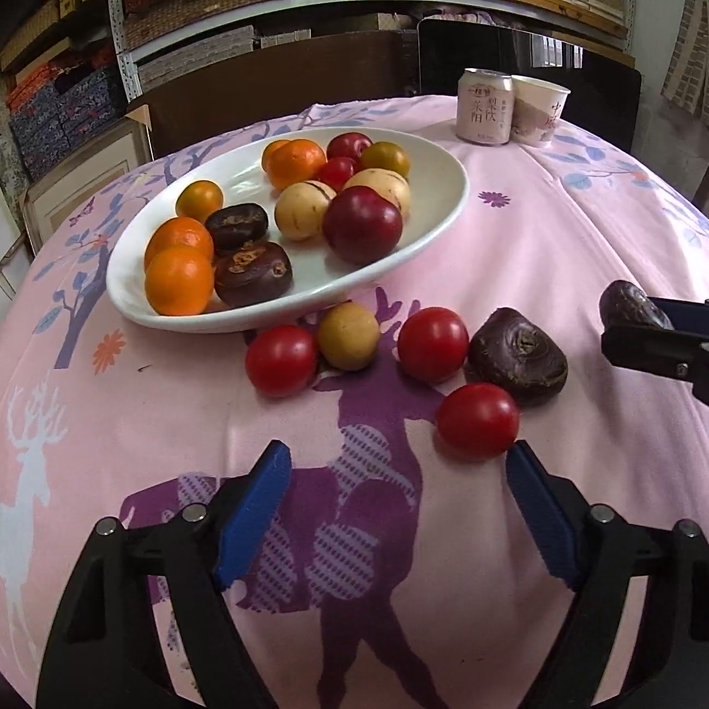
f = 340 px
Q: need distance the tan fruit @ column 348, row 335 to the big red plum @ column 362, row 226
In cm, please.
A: roughly 5.6 centimeters
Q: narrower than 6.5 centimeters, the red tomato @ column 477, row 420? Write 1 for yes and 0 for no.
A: 1
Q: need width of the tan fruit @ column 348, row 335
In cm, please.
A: roughly 2.8 centimeters
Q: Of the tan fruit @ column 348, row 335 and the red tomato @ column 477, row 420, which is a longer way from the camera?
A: the tan fruit
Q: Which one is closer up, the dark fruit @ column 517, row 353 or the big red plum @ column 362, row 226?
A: the dark fruit
